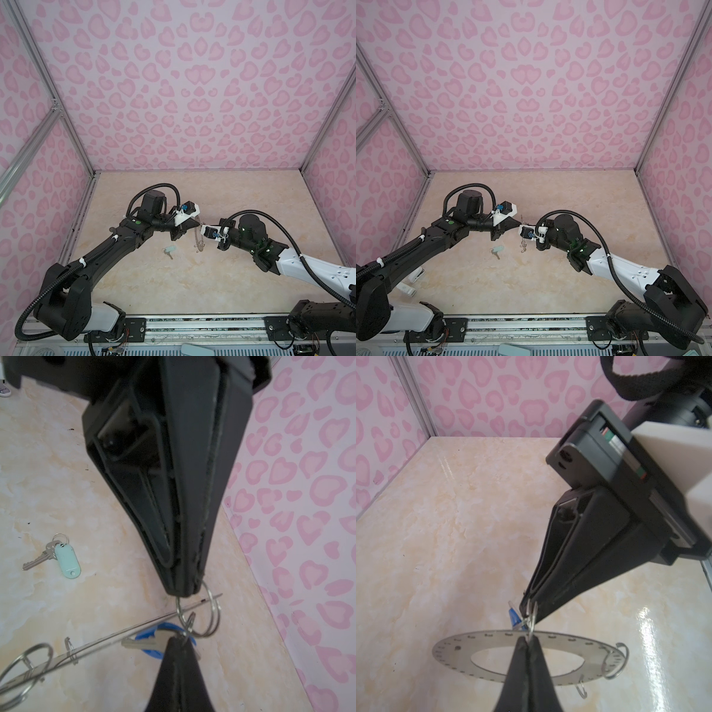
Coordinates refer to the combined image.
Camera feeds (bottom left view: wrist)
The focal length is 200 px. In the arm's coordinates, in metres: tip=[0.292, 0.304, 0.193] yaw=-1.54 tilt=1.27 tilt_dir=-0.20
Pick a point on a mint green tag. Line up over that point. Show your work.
Mint green tag: at (67, 556)
Where the gripper would land: (73, 690)
Gap right in the image: about -0.055 m
Gap up in the image: about 0.132 m
Image right, in the arm's axes = (cos(yaw), sin(yaw)) = (cos(-1.54), sin(-1.54)) = (0.031, -1.000)
Image up, in the arm's axes = (-sin(yaw), cos(yaw)) = (1.000, 0.031)
Move = gap right * image right + gap up * image up = -0.055 * (0.031, -1.000) + 0.132 * (1.000, 0.031) = (0.130, 0.059) m
Goal = tip + move = (0.292, 0.304) + (0.130, 0.059) = (0.422, 0.363) m
Distance to move = sqrt(0.130^2 + 0.059^2) = 0.143 m
Lined up before the move (within 0.02 m)? 0.143 >= 0.02, so no
